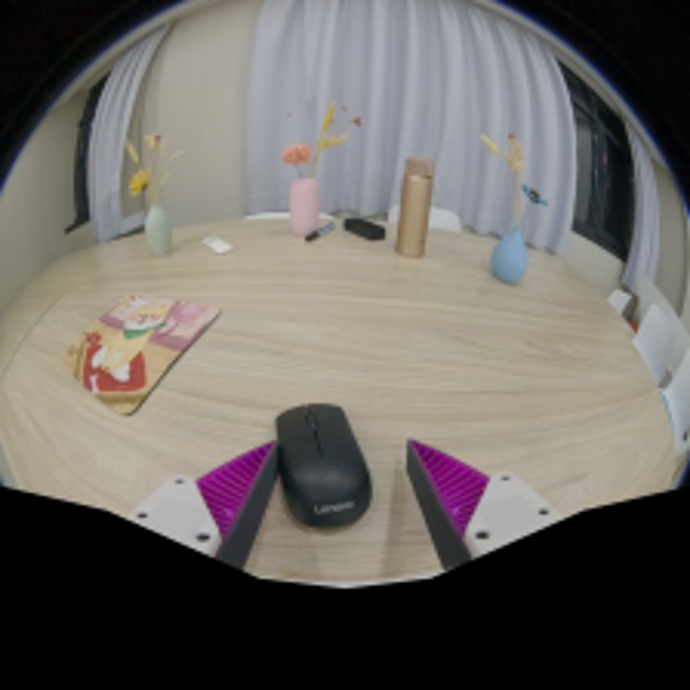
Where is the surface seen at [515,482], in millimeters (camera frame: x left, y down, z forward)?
(-73, 59, 86)

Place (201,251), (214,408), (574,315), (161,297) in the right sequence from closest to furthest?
(214,408)
(161,297)
(574,315)
(201,251)

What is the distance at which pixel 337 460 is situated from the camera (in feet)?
0.492

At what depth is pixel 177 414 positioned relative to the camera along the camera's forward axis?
0.700 feet

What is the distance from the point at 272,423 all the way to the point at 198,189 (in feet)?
4.488

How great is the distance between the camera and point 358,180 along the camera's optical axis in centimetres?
101.6

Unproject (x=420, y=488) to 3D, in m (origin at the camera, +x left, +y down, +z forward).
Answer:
(-0.038, 0.073, 0.118)

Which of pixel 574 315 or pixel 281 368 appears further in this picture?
pixel 574 315

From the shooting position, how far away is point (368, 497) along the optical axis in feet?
0.483

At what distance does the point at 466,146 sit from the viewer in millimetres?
874

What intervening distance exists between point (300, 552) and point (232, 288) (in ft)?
1.261

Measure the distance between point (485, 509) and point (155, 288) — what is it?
1.825 feet

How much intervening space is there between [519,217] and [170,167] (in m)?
1.767

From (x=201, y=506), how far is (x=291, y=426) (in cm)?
10.9

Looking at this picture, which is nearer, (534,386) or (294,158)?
(534,386)

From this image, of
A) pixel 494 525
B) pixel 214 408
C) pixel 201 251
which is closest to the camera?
pixel 494 525

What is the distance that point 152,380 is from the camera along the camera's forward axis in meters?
0.237

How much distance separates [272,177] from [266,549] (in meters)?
1.282

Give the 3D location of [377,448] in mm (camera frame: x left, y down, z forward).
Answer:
(-26, 85, 208)

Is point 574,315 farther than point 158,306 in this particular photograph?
Yes

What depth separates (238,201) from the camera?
3.639 ft

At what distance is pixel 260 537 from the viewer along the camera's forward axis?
142mm

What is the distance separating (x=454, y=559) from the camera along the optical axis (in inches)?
2.47
